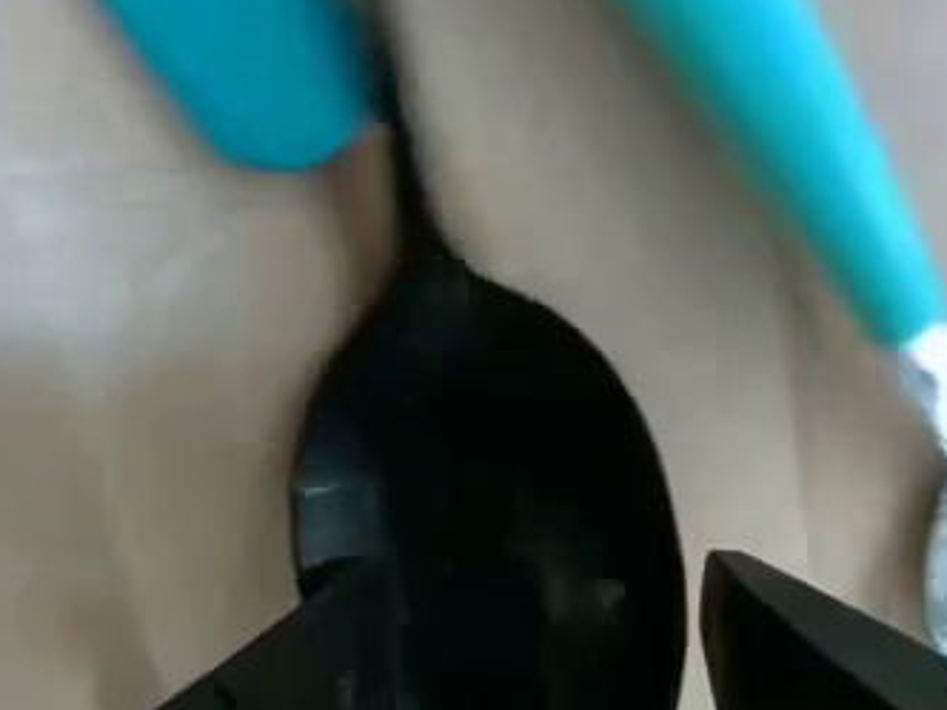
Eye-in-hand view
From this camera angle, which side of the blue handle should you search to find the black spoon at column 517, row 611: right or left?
right
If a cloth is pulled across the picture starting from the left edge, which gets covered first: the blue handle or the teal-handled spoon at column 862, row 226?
the blue handle
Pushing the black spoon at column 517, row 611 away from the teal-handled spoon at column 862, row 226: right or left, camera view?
left
